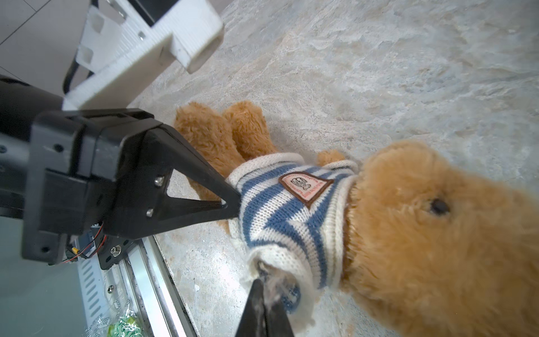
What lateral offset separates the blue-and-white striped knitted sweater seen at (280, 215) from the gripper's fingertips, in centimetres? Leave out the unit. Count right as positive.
+1.5
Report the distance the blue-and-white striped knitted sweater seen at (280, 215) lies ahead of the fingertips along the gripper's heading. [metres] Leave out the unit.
0.040
